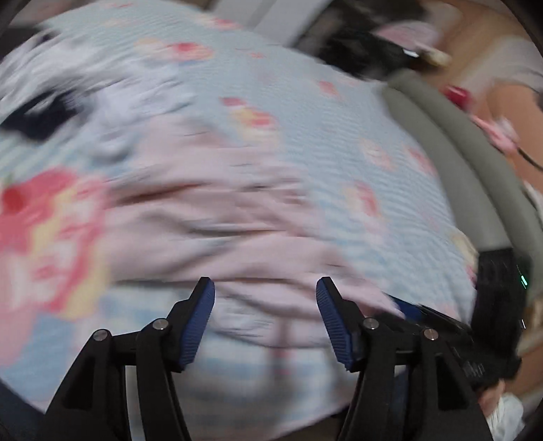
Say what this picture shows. A black two-fingered gripper is held over a rumpled mauve cloth lying on light blue patterned fabric.
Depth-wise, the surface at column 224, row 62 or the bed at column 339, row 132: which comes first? surface at column 224, row 62
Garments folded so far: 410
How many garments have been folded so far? So far, 410 garments have been folded.
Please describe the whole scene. A black gripper reaches in from the bottom over a light blue surface with a colourful pattern in red, pink and yellow. A crumpled mauve cloth lies in the middle, with white and dark cloth at the upper left. A grey-green curved edge runs along the right side, and much of the view is blurry.
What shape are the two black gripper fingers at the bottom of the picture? Long and angled, narrowing towards the tips
